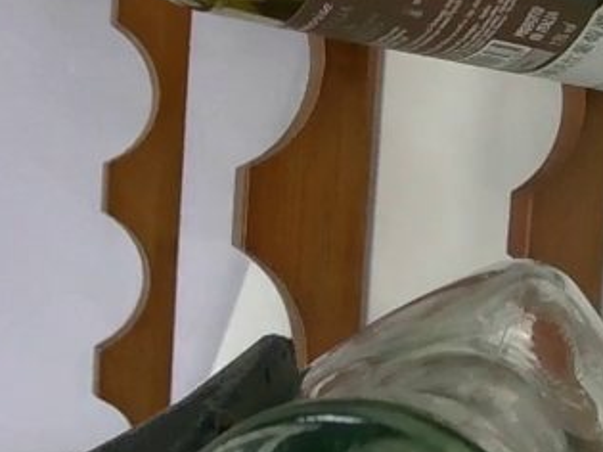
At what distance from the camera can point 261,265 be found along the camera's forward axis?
26.9 cm

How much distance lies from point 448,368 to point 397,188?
38.0 centimetres

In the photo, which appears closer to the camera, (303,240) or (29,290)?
(303,240)

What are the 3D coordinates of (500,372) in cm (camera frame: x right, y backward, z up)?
(2.8, -11.2, -2.0)

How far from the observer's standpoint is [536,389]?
0.370 ft

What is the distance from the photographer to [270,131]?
0.638 meters

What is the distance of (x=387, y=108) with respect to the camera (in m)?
0.504

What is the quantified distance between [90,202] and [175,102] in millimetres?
209

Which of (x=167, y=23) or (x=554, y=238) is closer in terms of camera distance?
(x=554, y=238)

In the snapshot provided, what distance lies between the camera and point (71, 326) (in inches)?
28.42

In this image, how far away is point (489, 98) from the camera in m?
0.407

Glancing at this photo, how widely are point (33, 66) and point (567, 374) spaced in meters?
0.508

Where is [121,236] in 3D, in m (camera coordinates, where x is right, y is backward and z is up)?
(-0.130, -0.675, -0.008)

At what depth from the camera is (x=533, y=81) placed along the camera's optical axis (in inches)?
14.74

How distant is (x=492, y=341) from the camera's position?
0.384ft

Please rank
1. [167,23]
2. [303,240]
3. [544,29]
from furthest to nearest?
[167,23] → [303,240] → [544,29]

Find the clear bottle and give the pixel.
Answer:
(519,399)

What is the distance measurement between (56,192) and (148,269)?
0.199 m
